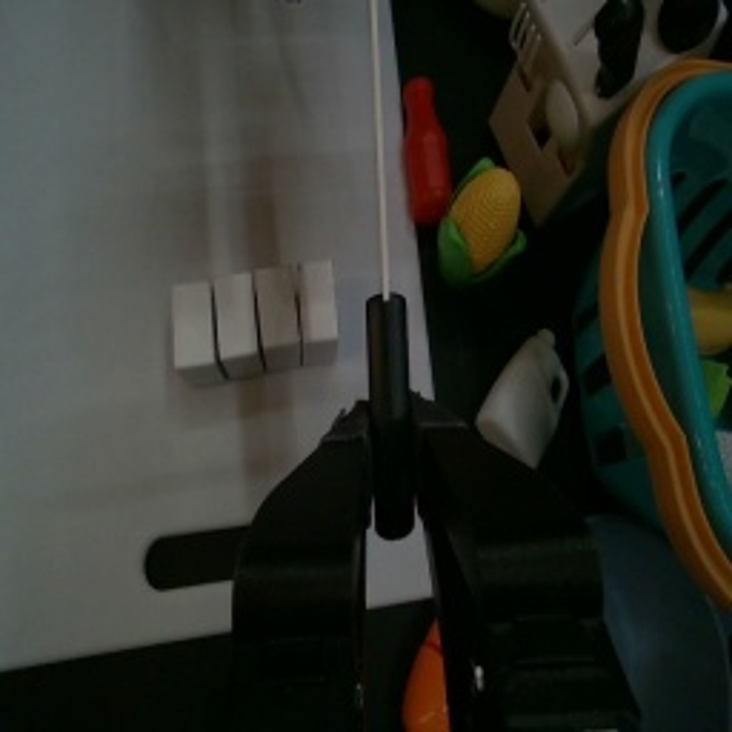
- Estimate the distance from the camera to the surface at (112, 261). I need it in meters.
- Roughly 0.30 meters
- Can you tell how far the corn cob at pixel (476, 218) is from the camera? I need it in meters.
- Roughly 0.27 meters
- What's the camera's distance to the surface at (713, 330)? I need it in meters.
- Roughly 0.31 meters
- Is the surface at (484, 141) nearer than 0.14 meters to the camera or not?
- No
- What is the direct line distance between the surface at (484, 141) and the corn cob at pixel (476, 218)? I need it in meters.
- Roughly 0.10 meters
